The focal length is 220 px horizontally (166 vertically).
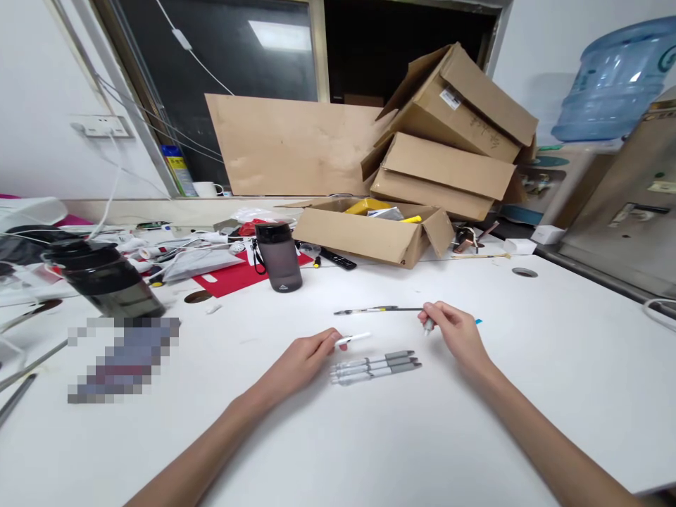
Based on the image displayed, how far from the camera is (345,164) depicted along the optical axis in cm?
107.4

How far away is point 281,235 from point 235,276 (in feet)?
0.91

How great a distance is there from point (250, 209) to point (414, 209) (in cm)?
71.0

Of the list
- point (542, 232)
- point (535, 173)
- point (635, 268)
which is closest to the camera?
point (635, 268)

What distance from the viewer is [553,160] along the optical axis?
2.382 feet

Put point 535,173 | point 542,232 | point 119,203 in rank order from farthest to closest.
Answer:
point 119,203 → point 535,173 → point 542,232

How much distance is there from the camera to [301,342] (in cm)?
33.9

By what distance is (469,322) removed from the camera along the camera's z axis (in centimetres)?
30.1

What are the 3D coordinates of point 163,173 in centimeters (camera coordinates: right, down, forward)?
(-75.3, -46.7, 110.1)

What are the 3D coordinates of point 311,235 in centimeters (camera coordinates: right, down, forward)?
(-7.9, -7.4, 71.3)

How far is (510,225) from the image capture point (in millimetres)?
930

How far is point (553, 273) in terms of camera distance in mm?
565

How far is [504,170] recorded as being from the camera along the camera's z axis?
2.239 ft

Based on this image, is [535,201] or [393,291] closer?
[393,291]

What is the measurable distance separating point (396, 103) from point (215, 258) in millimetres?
972

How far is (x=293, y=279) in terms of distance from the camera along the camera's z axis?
56.9 cm

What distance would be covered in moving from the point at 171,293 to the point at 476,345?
2.258 feet

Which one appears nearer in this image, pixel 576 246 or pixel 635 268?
pixel 635 268

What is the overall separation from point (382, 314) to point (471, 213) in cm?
62.7

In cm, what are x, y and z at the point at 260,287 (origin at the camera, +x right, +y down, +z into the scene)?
(-19.3, 11.7, 61.3)

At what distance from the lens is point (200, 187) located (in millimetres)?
1164

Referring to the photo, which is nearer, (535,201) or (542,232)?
(542,232)

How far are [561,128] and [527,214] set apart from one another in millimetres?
448
